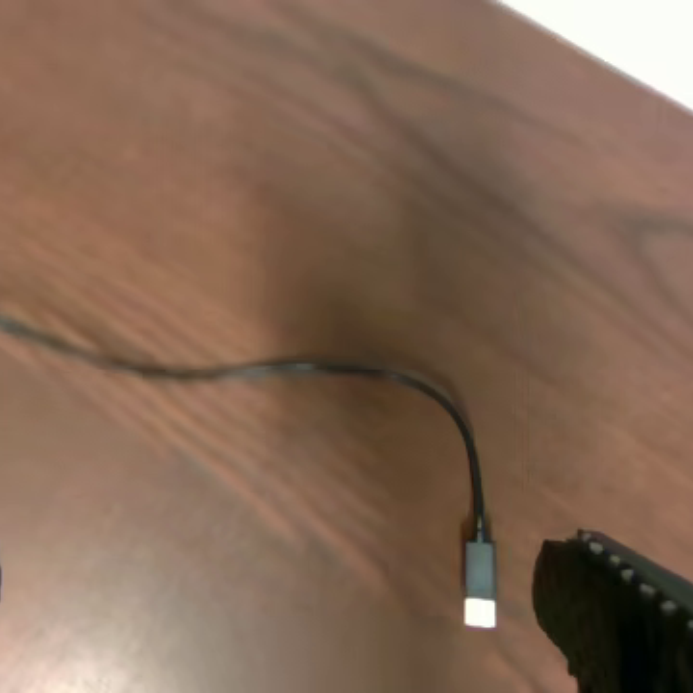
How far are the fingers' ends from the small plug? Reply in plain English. About 24.7 cm from the small plug.
